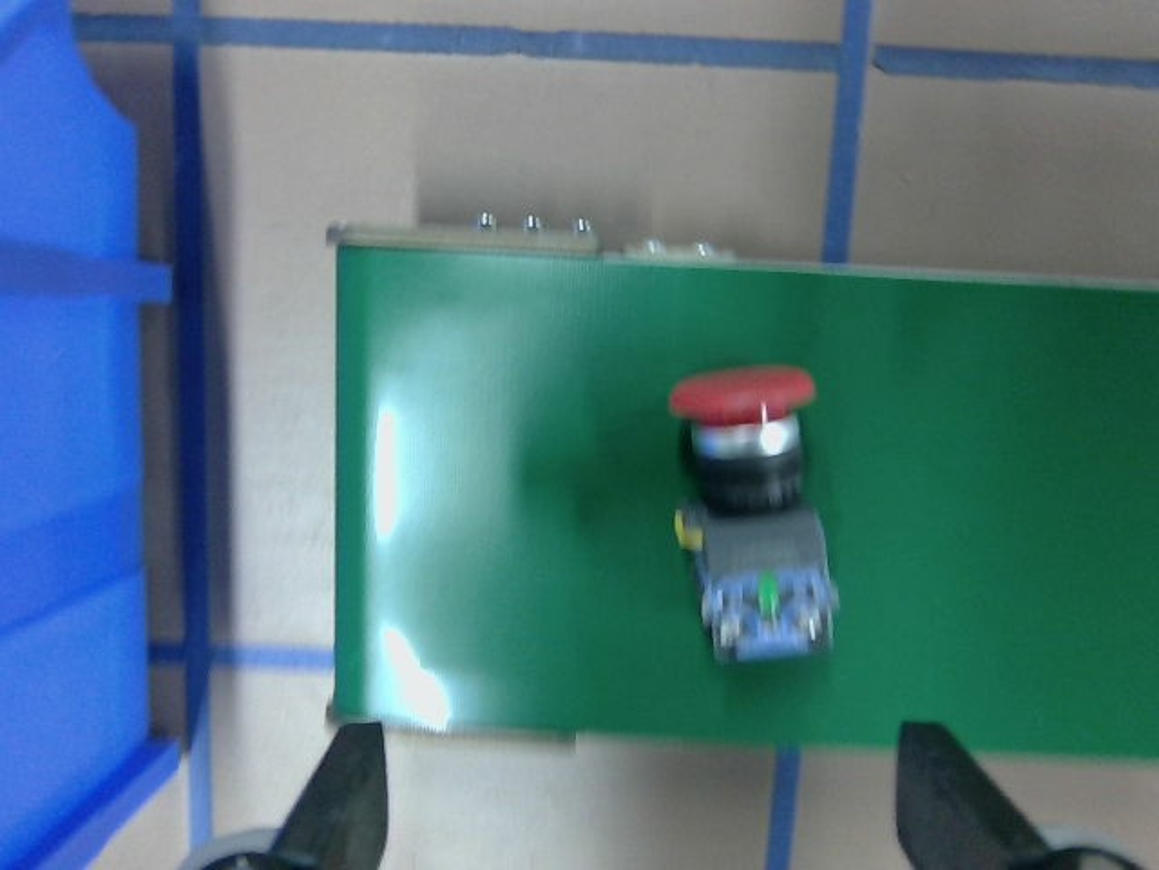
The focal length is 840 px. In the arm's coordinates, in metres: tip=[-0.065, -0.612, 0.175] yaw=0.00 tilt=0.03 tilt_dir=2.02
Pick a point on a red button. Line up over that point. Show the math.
Red button: pixel (757, 394)
Going straight down, the gripper lands at: (631, 597)
Error right in the image ~ 0.037 m
Error up in the image ~ 0.062 m
Image right, in the arm's axes = (cos(yaw), sin(yaw)) = (cos(0.00), sin(0.00)) = (1.000, 0.000)
Image up, in the arm's axes = (-sin(yaw), cos(yaw)) = (0.000, 1.000)
Move = error right * image right + error up * image up = 0.037 * (1.000, 0.000) + 0.062 * (0.000, 1.000) = (0.037, 0.062) m
Target = tip + move = (-0.065, -0.612) + (0.037, 0.062) = (-0.028, -0.550) m
Length of the move = sqrt(0.037**2 + 0.062**2) = 0.072 m
Lined up before the move (within 0.02 m)? 0.072 >= 0.02, so no
